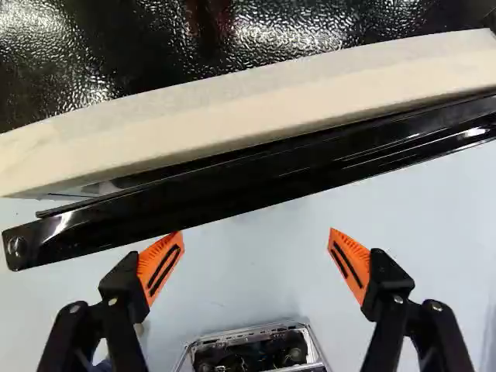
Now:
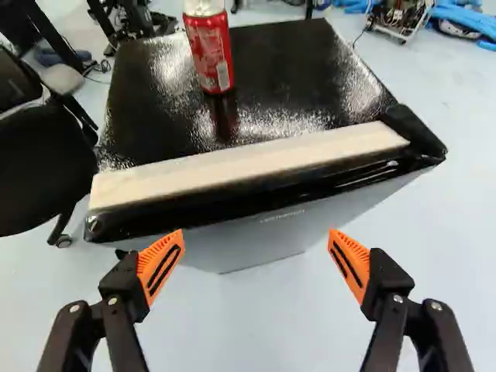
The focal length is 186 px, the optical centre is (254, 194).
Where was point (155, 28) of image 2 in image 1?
out of view
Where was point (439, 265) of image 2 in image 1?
[444, 207]
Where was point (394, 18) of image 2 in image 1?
out of view
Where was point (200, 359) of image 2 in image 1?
[209, 282]
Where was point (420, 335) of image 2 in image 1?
on the gripper
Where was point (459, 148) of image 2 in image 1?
out of view
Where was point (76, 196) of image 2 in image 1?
hidden
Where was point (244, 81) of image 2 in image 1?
out of view
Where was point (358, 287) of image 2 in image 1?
on the gripper
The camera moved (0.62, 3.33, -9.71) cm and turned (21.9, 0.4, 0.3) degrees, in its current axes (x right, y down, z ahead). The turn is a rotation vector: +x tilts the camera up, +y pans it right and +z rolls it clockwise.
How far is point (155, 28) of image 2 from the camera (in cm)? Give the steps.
Match in image 1: out of view, so can't triangulate
Estimated depth ≈ 169.0 cm
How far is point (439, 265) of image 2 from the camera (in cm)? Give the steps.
Match in image 1: (444, 207)
Lens distortion: small
Without the rotation = (444, 207) rotated by (-21.9, -0.4, -0.3) degrees = (462, 283)
Parallax in x = 462 - 439 = 23 px
Pixels from centre = 462 - 254 = 208 px
Depth = (focal length · move right - pixels from centre · move ahead) / parallax = (186 · 0.62 - 208 · (-9.71)) / 23 = (115.32 - (-2019.68)) / 23 = 2135 / 23 = 92.8 cm
